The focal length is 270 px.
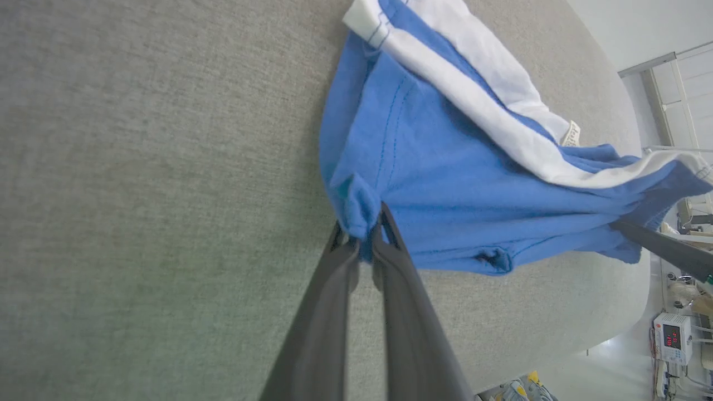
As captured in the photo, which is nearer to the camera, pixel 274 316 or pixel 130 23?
pixel 130 23

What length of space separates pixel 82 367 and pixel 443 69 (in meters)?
0.215

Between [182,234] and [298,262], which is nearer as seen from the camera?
[182,234]

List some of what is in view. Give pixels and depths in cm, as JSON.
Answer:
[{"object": "blue cloth", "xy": [446, 166], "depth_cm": 16.5}]

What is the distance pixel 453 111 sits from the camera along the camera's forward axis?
174mm

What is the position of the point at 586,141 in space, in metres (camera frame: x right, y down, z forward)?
(0.273, -0.058, 0.314)

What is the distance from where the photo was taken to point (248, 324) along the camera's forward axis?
0.413 feet

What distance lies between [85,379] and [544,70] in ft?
1.289

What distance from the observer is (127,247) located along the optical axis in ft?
0.337

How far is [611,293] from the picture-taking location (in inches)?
13.48

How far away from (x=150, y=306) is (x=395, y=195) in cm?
11.9

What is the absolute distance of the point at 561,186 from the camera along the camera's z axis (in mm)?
207

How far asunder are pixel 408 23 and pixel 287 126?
0.321ft

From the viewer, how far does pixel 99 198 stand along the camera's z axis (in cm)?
9.8

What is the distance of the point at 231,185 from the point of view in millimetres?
119

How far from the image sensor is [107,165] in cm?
9.8

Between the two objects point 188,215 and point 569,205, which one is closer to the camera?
point 188,215

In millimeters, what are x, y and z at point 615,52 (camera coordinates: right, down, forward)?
(1203, -637, 1201)
